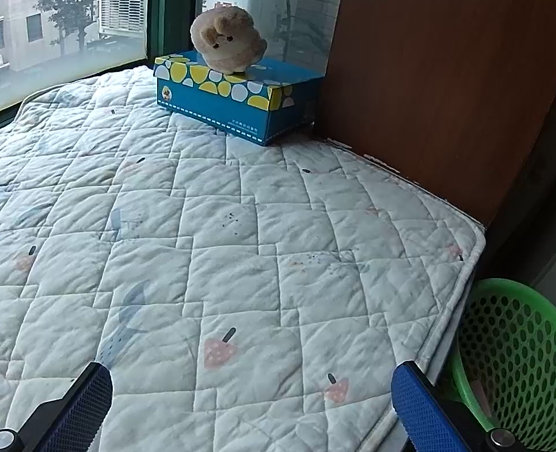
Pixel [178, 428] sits 198 mm from the camera.
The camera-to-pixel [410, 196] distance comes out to 444 mm.
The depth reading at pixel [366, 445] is 206 mm.
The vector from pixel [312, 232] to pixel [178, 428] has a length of 228 mm.
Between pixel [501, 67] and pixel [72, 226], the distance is 515 mm.
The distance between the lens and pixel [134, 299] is 271 mm.
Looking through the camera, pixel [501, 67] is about 332 mm away.
